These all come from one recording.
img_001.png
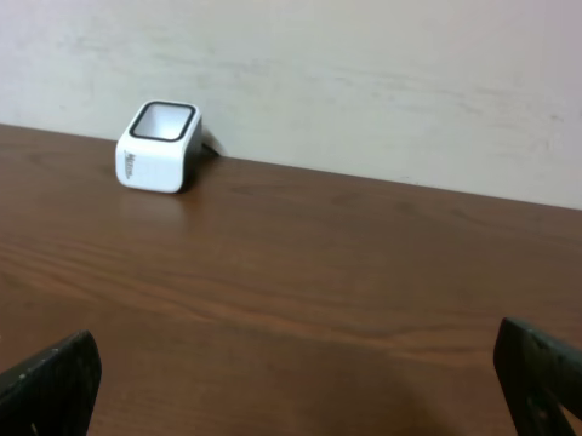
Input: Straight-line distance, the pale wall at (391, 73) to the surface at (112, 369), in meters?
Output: 0.468 meters
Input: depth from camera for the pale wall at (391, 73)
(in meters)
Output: 0.523 meters
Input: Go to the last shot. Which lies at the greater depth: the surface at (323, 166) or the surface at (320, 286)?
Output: the surface at (323, 166)
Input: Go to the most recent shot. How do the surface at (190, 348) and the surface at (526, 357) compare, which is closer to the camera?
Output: the surface at (526, 357)
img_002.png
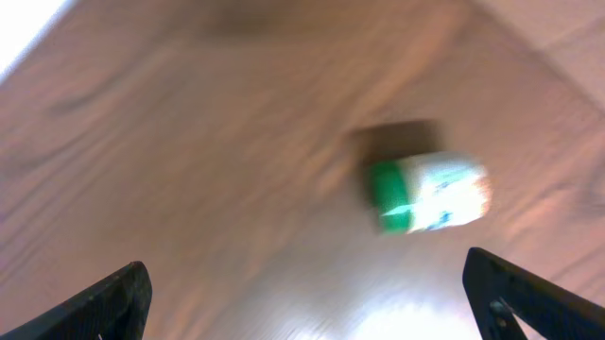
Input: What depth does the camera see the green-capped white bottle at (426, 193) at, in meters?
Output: 0.254 meters
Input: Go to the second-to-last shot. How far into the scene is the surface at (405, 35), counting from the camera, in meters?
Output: 0.499 meters
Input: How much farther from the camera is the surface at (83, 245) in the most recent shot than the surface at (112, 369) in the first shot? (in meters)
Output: 0.053 meters
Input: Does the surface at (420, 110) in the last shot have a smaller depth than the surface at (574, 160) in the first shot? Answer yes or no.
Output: yes
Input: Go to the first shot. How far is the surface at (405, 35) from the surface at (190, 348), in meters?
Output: 0.448 meters
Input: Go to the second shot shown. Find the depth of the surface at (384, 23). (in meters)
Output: 0.324 meters
